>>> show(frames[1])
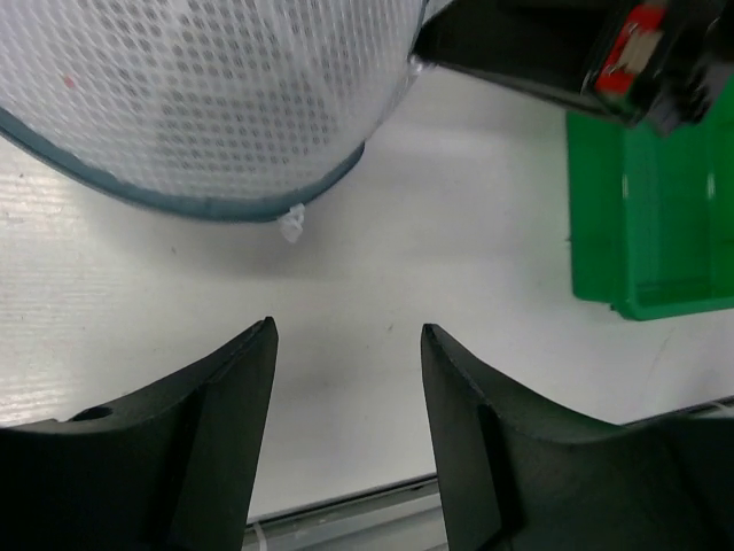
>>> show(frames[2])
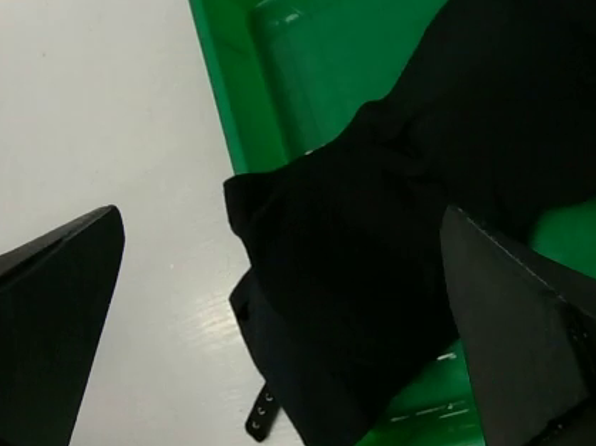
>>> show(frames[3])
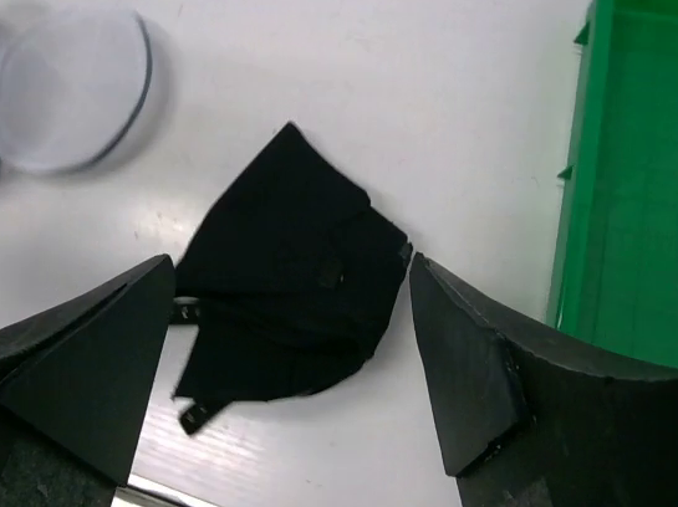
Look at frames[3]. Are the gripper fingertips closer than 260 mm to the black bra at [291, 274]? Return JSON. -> {"result": true}
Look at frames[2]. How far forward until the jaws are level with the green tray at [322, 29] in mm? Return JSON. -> {"result_mm": 277}
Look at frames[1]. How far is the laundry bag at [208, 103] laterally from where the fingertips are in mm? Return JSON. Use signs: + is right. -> {"right_mm": -42}
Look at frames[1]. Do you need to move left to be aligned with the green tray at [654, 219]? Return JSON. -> {"result": false}
